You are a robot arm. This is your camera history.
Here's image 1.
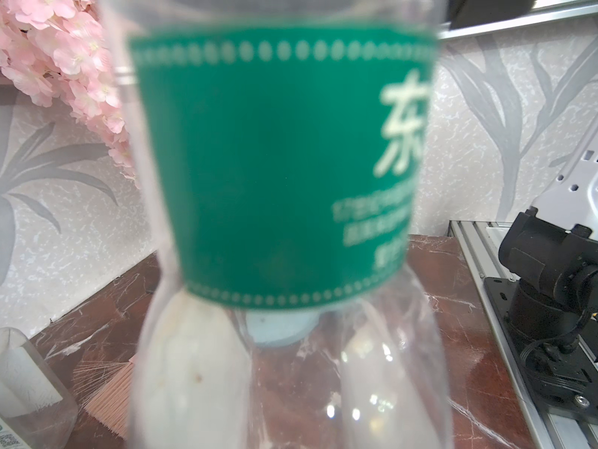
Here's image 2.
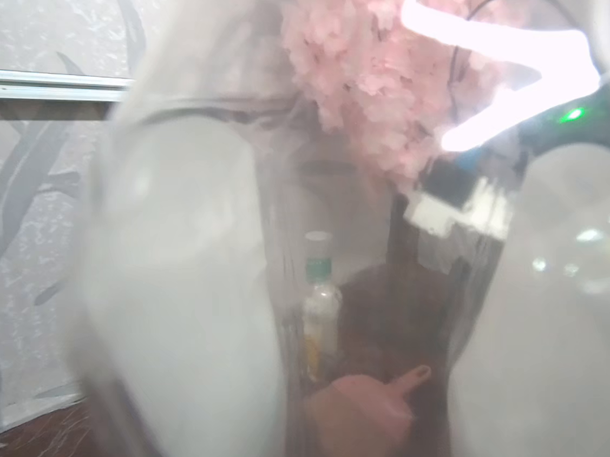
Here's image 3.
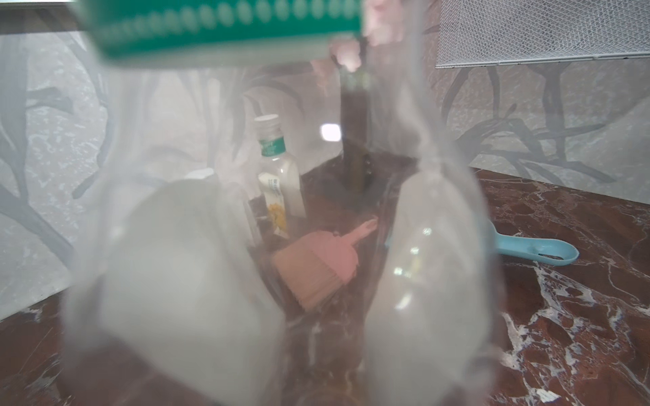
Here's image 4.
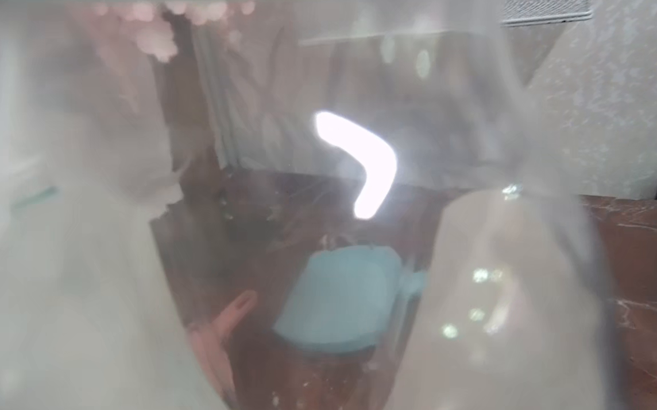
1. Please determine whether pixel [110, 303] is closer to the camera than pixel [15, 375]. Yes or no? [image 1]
no
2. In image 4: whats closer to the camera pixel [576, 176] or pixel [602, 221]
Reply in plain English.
Pixel [602, 221] is nearer.
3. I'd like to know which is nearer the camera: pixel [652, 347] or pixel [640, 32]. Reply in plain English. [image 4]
Pixel [652, 347] is closest.
